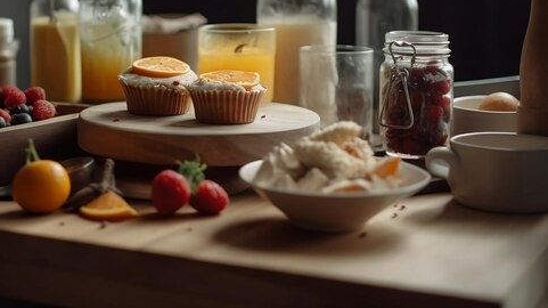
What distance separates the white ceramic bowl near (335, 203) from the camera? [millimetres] About 1226 mm.
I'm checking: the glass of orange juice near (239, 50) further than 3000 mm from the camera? Nope.
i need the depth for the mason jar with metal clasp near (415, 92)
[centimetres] About 142.5 cm.
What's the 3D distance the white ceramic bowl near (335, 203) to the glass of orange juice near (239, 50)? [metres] About 0.369 m.
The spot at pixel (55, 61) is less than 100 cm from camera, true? Nope.
